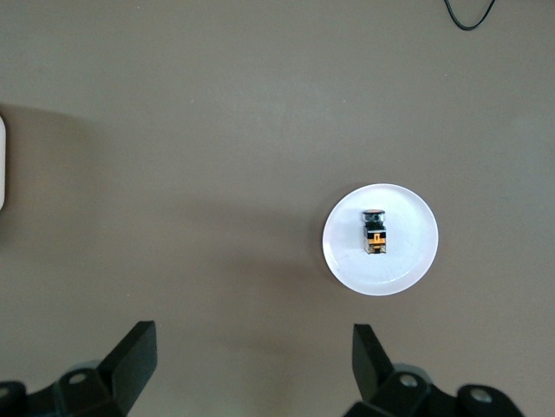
Q1. What direction, left or right, puts the gripper in line with the plate located at (370, 274)? Reply in plain English.
A1. Right, no doubt.

Q2. how far ahead of the gripper tips is the plate located at (370, 274) along its axis
Reply in plain English.
A2. The plate located at (370, 274): 38.7 cm.

